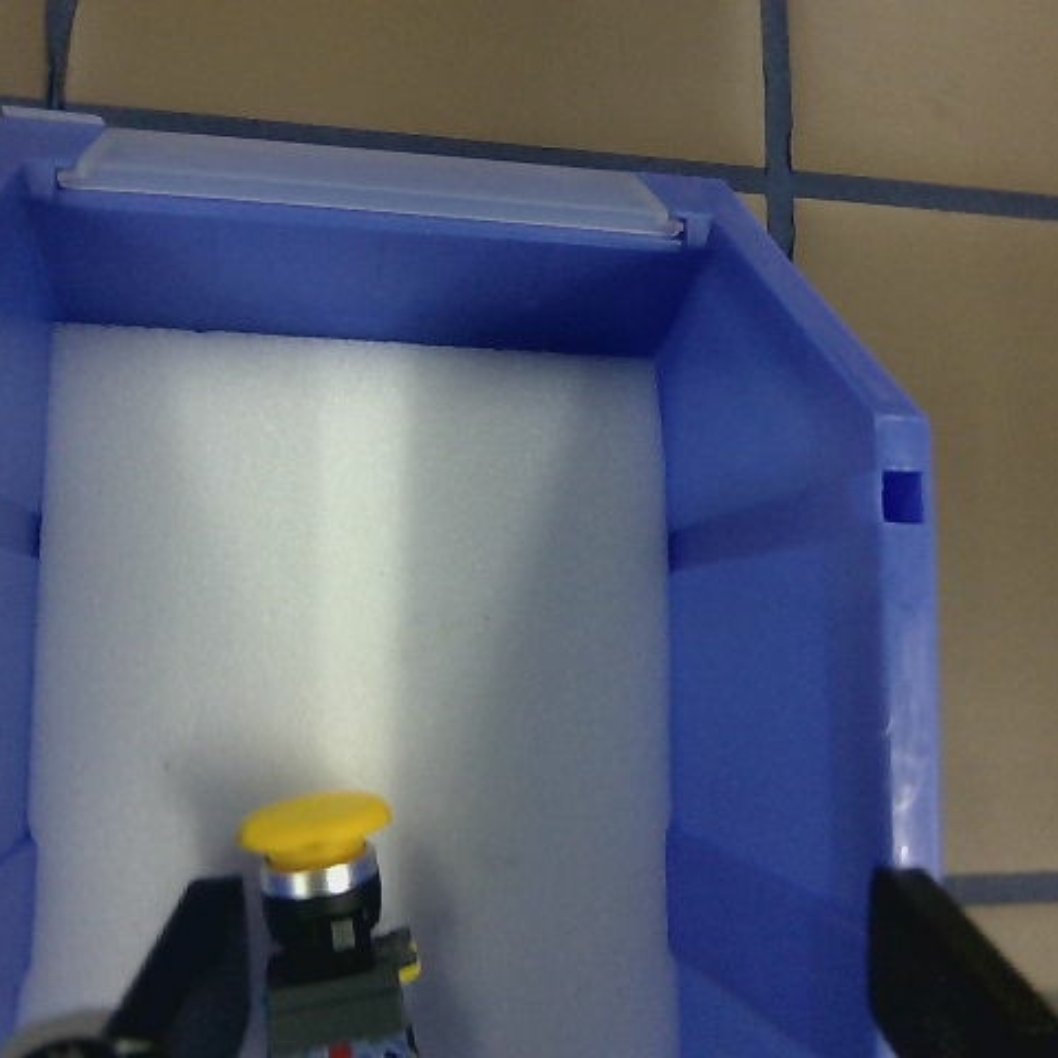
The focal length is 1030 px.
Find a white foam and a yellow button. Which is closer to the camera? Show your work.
White foam: at (342, 563), depth ≈ 28.8 cm
Yellow button: at (311, 832), depth ≈ 24.9 cm
Depths: 24.9 < 28.8
Closer: yellow button
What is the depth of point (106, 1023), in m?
0.113
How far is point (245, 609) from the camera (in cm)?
28.2
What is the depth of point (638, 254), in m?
0.276
